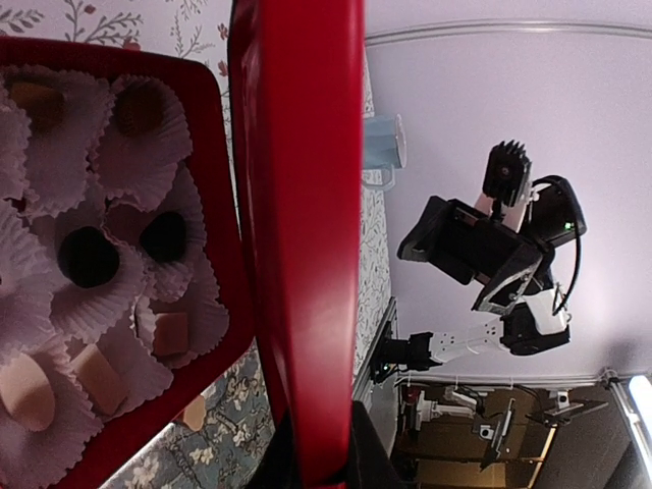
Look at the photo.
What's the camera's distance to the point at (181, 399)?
approx. 16.8 centimeters
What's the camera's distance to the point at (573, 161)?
approx. 72.8 centimeters
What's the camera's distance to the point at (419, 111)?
approx. 83.8 centimeters
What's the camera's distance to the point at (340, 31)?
approx. 3.3 centimeters
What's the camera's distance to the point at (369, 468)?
approx. 6.1 centimeters
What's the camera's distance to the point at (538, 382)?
approx. 90.1 centimeters
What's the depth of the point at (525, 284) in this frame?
approx. 26.5 centimeters
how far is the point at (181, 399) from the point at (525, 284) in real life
approx. 27.5 centimeters
